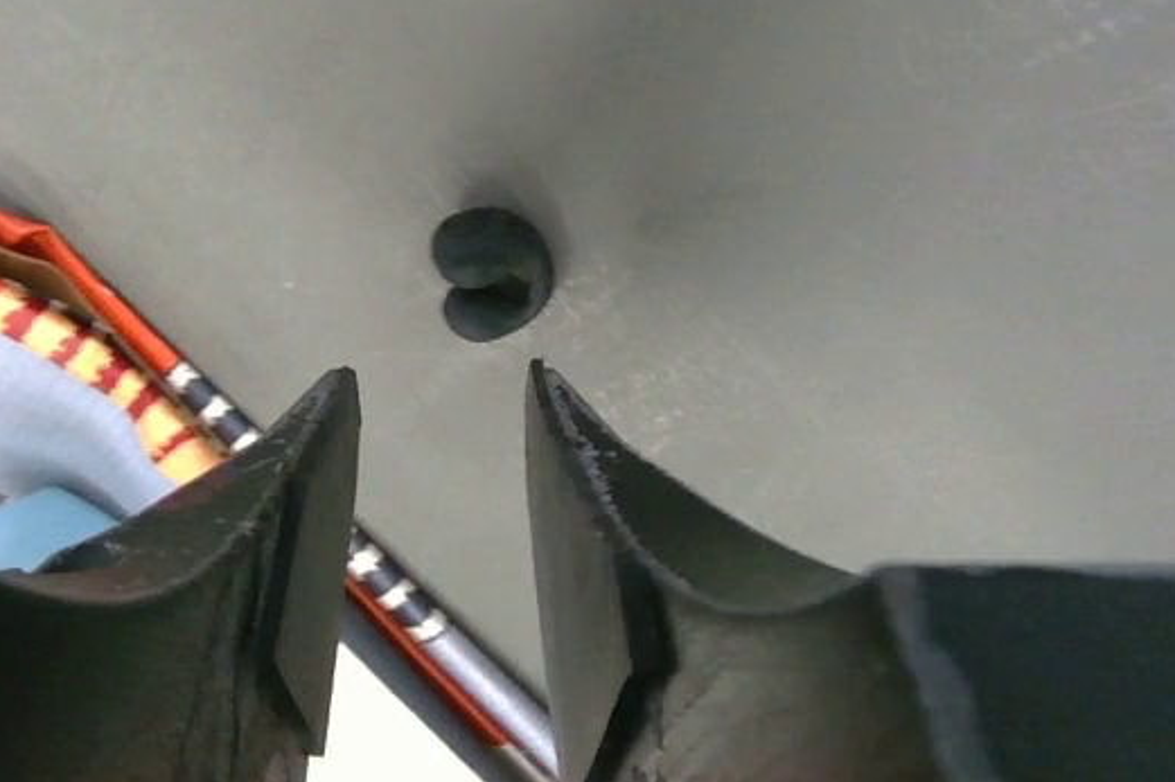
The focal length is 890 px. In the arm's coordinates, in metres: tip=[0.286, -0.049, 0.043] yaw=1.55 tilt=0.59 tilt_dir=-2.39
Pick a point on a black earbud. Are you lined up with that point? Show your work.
Black earbud: pixel (492, 251)
Going straight down, the gripper lands at: (502, 318)
Offset right in the image ≈ -0.002 m
Offset up in the image ≈ 0.014 m
Image right, in the arm's axes = (cos(yaw), sin(yaw)) = (cos(1.55), sin(1.55)) = (0.021, 1.000)
Image up, in the arm's axes = (-sin(yaw), cos(yaw)) = (-1.000, 0.021)
Move = offset right × image right + offset up × image up = -0.002 × (0.021, 1.000) + 0.014 × (-1.000, 0.021) = (-0.014, -0.002) m
New position = tip + move = (0.286, -0.049) + (-0.014, -0.002) = (0.272, -0.051) m
Distance to move = √((-0.014)² + (-0.002)²) = 0.014 m
Lined up (within 0.02 m)? 0.014 < 0.02, so yes
